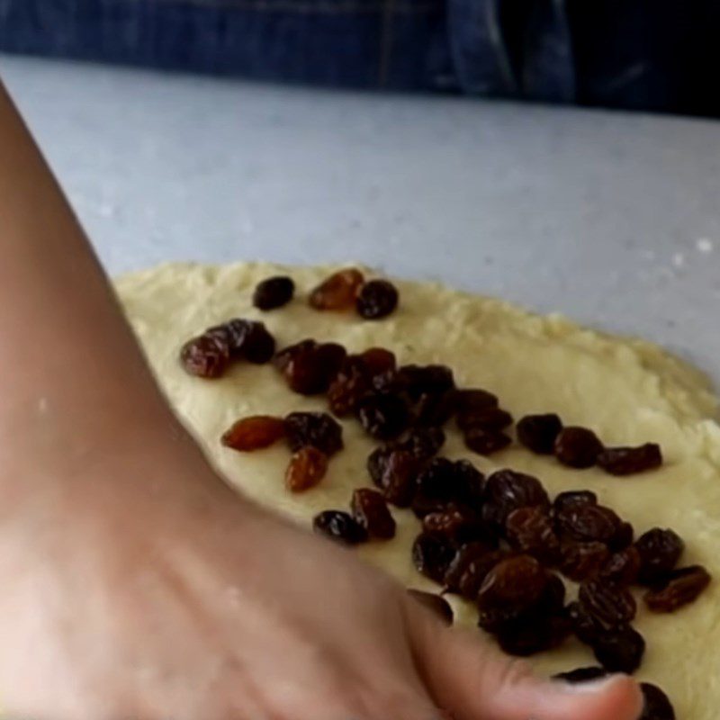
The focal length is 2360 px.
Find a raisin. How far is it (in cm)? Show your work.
Location: (532, 634)
Edges: (498, 641), (570, 628)
Apparent span = √((570 - 498)² + (641 - 628)²) = 73 px
Real span ≈ 1.6 cm
Depth = focal length · real span / apparent span = 2360 · 1.6 / 73 = 51.7 cm
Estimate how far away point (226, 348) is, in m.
0.604
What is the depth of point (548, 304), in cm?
65.6
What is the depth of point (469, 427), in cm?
58.1
